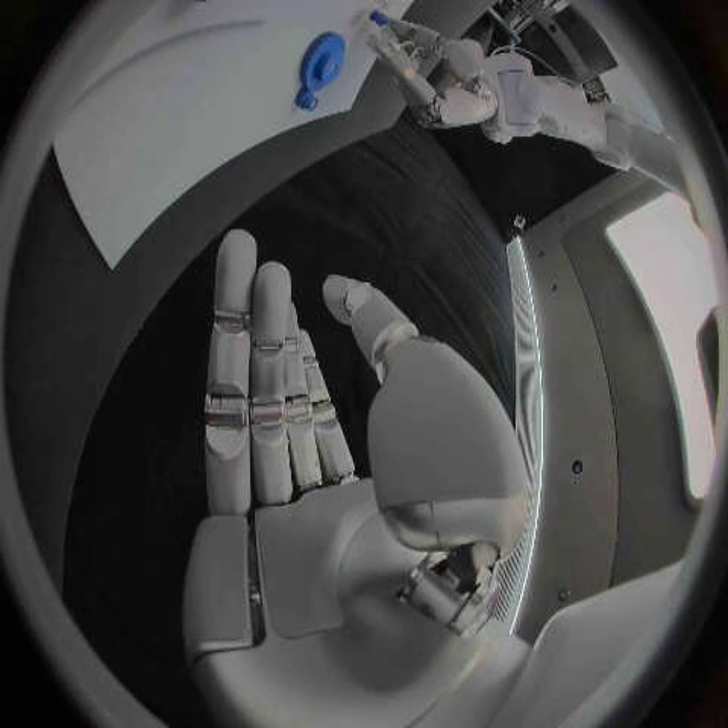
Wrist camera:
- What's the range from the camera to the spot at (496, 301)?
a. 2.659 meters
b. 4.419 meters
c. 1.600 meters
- c. 1.600 meters
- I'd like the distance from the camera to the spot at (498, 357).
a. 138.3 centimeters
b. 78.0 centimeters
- a. 138.3 centimeters
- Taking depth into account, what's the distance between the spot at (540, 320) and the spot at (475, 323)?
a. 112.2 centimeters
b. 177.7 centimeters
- a. 112.2 centimeters
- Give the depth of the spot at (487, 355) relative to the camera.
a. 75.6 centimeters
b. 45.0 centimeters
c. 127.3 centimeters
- c. 127.3 centimeters
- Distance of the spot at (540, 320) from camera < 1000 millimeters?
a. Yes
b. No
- b. No
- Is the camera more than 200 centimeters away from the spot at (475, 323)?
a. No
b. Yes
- a. No
